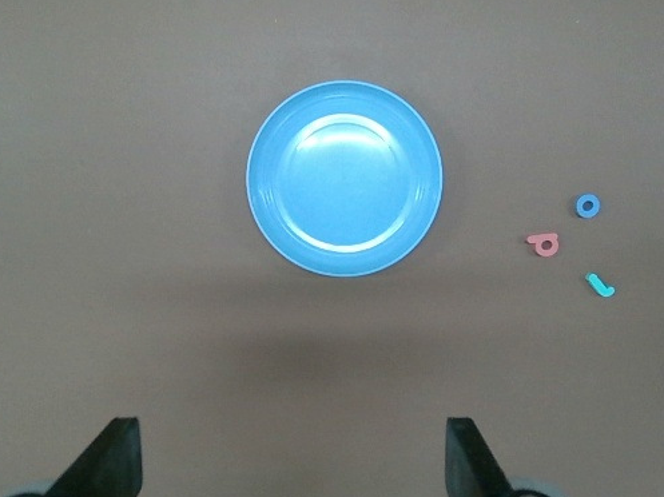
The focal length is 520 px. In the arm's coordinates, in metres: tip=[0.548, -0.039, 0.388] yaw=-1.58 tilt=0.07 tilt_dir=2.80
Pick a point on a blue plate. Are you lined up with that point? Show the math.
Blue plate: pixel (345, 160)
Going straight down, the gripper lands at: (326, 235)
Error right in the picture ≈ 0.021 m
Error up in the picture ≈ 0.077 m
Picture right, in the arm's axes = (cos(yaw), sin(yaw)) = (cos(-1.58), sin(-1.58)) = (-0.009, -1.000)
Picture up, in the arm's axes = (-sin(yaw), cos(yaw)) = (1.000, -0.009)
Move = error right * picture right + error up * picture up = 0.021 * (-0.009, -1.000) + 0.077 * (1.000, -0.009) = (0.077, -0.022) m
Goal = tip + move = (0.548, -0.039) + (0.077, -0.022) = (0.625, -0.061) m
Length of the move = sqrt(0.077^2 + (-0.022)^2) = 0.080 m
Lined up (within 0.02 m)? 0.080 >= 0.02, so no
